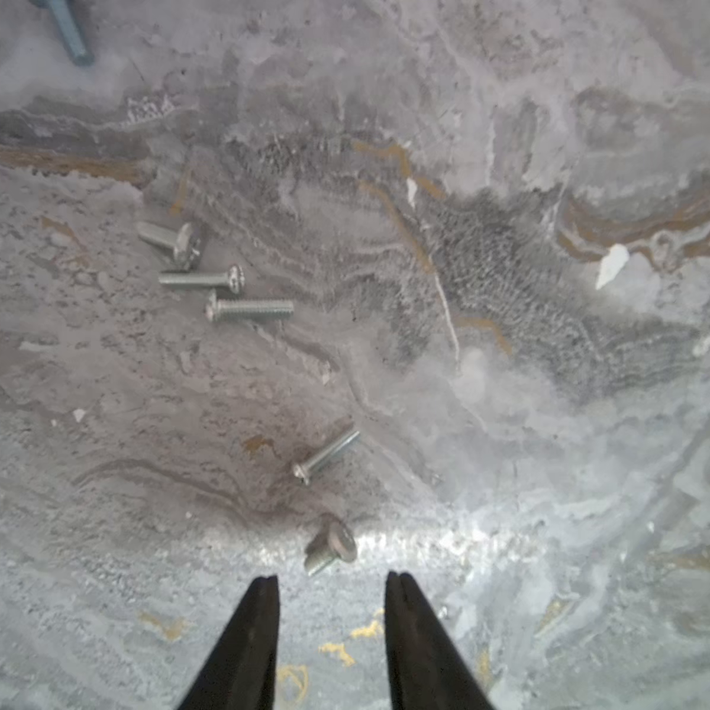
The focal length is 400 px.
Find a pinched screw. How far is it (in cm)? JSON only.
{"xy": [232, 279], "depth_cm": 10.3}
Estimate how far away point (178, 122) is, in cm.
10.4
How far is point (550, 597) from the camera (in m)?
0.128
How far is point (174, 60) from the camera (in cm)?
10.2
